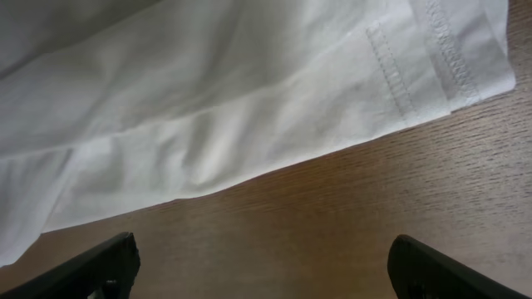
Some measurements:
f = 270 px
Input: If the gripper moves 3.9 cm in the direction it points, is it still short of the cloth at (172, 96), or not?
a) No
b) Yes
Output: b)
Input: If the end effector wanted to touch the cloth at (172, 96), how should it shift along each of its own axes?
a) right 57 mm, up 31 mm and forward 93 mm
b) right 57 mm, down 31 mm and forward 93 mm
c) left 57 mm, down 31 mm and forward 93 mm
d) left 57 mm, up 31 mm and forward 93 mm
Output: d)
